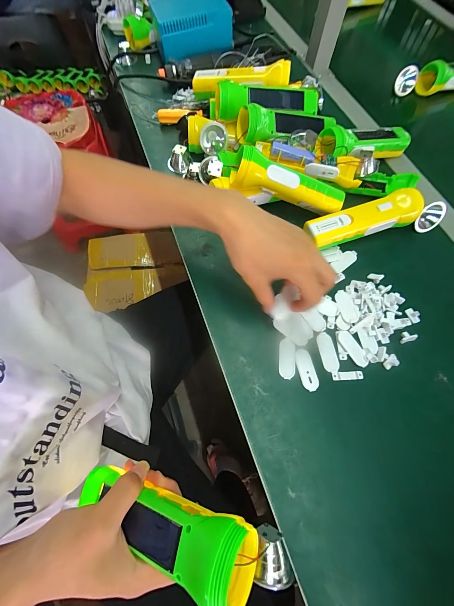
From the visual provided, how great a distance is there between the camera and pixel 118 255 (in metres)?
0.956

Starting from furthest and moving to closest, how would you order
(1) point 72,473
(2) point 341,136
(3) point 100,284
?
1. (3) point 100,284
2. (2) point 341,136
3. (1) point 72,473

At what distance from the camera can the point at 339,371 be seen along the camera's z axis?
0.307 m

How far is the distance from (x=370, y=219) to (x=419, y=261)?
104mm

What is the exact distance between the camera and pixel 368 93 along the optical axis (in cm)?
122.6

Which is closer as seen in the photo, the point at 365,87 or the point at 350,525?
the point at 350,525

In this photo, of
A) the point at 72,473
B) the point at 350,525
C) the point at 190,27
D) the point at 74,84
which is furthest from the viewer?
the point at 74,84

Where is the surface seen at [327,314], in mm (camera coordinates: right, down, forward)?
(133, 16, 334)

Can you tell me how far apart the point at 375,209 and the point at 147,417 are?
0.457 m

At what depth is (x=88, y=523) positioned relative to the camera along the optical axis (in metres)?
0.185

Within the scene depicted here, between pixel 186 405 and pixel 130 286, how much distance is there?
0.499 m

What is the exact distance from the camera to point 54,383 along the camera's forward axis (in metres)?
0.246

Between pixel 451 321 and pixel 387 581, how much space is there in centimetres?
30.0

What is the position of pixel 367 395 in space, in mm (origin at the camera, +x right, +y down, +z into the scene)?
(166, 110, 296)

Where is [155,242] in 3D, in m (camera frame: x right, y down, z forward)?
(-0.284, -0.238, 1.014)

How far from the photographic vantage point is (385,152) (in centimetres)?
43.9

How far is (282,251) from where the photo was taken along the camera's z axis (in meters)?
0.237

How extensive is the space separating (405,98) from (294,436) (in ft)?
2.436

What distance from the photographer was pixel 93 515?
18.9cm

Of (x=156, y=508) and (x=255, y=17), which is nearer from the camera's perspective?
(x=156, y=508)

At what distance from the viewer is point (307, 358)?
1.021 ft

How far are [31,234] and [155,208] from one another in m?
0.145

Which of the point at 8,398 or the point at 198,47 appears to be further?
the point at 198,47
